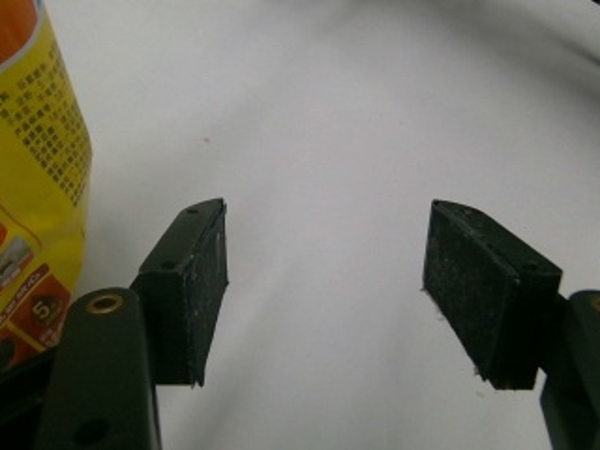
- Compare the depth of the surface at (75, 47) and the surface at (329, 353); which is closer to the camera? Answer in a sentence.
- The surface at (329, 353) is closer to the camera.
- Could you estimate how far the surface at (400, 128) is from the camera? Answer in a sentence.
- I'd say 9.8 inches.
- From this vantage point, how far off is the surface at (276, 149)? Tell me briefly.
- Approximately 8.5 inches.
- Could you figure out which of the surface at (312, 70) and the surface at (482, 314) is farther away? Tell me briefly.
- The surface at (312, 70).
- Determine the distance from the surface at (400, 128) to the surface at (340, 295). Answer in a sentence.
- I get 4.6 inches.
